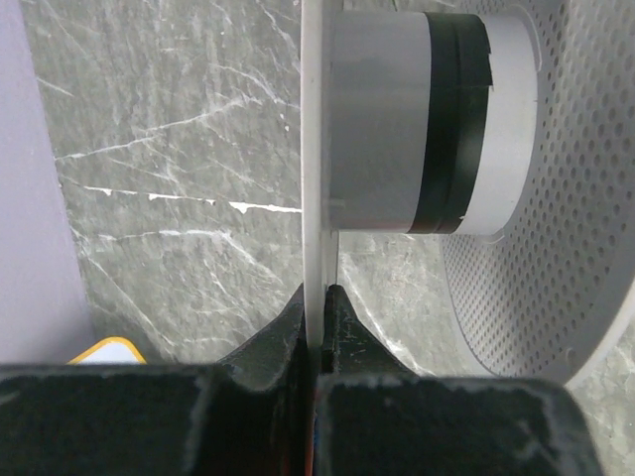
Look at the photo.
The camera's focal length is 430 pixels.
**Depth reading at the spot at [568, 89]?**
around 11.3 centimeters

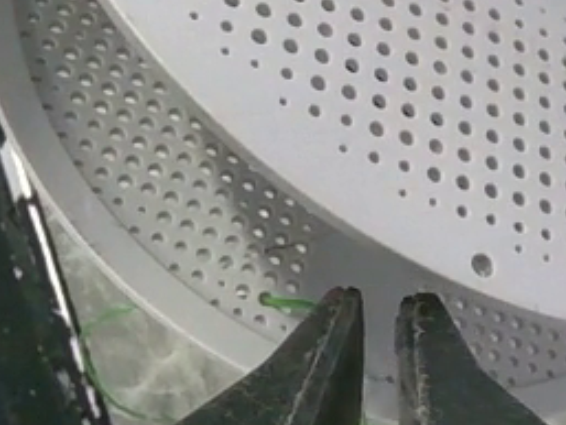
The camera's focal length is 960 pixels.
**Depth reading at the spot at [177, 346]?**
around 40.5 centimeters

